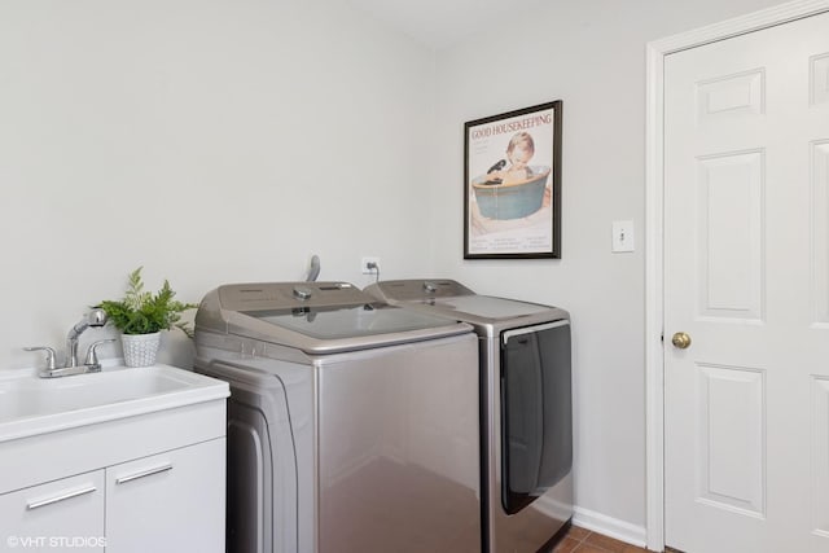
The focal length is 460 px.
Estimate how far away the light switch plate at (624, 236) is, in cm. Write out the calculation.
Opposite edges: (623, 220), (623, 252)
Real span: about 14.4 cm
Span in the image = 252 - 220 = 32 px
Distance from the camera = focal length * real span / span in the image = 460 * 14.4 / 32 = 207.0 cm
